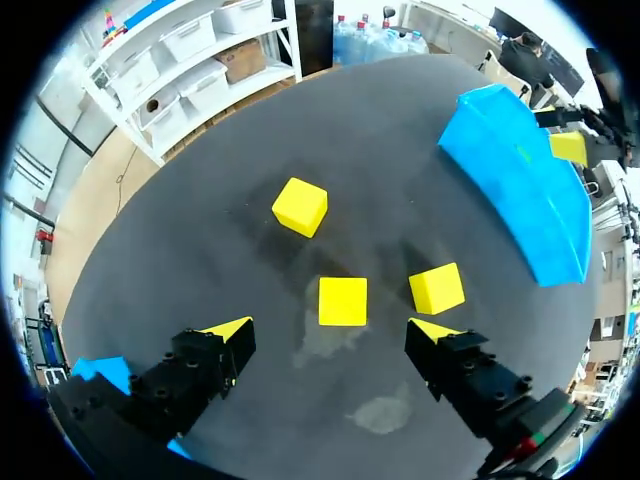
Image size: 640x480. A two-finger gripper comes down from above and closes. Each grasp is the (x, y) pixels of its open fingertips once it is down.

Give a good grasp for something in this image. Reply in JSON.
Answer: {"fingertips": [[304, 300], [375, 301]]}

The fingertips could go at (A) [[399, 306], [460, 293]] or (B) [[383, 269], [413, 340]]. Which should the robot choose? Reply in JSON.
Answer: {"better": "A", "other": "slips"}

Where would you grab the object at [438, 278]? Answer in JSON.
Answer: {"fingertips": [[409, 257], [437, 327]]}

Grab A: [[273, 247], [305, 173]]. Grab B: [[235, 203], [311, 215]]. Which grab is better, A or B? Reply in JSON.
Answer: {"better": "A", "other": "finger_hits_object"}

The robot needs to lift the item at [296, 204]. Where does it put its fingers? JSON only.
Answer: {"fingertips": [[263, 204], [345, 221]]}

